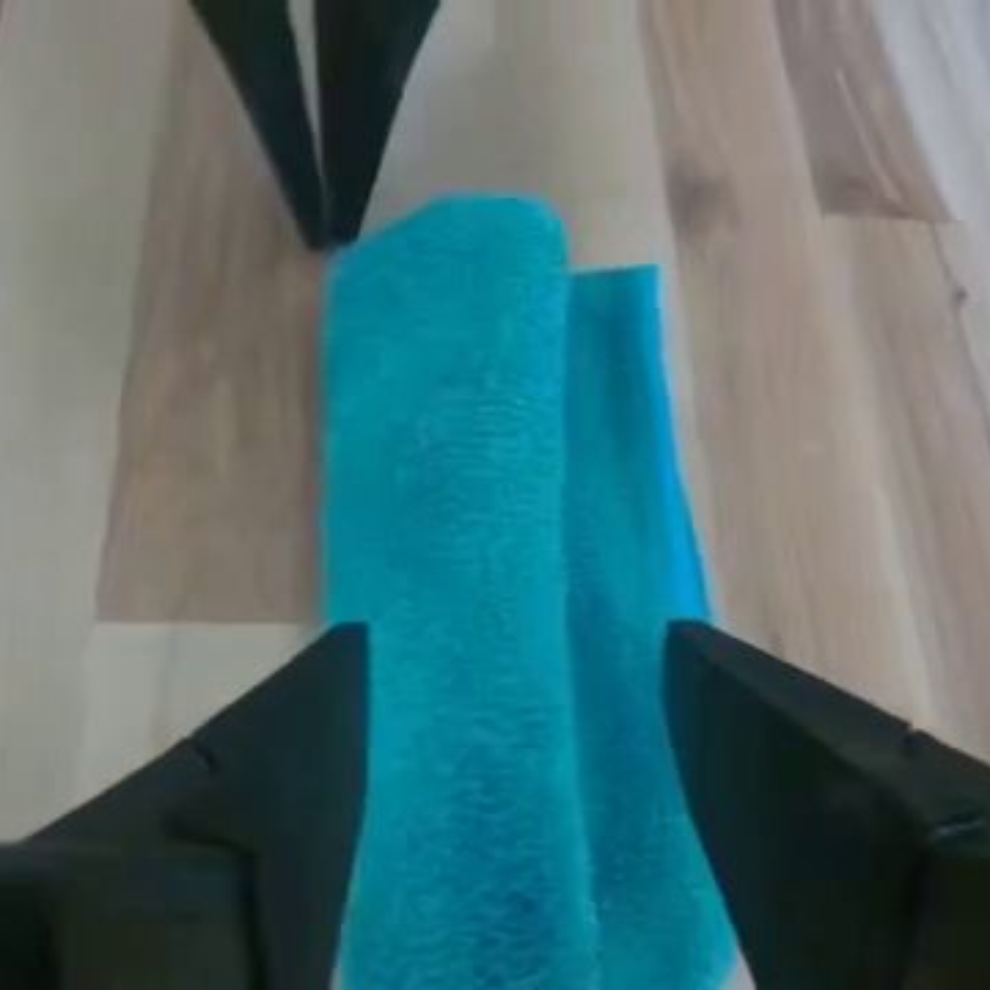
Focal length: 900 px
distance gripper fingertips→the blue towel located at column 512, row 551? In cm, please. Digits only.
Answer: 5.1
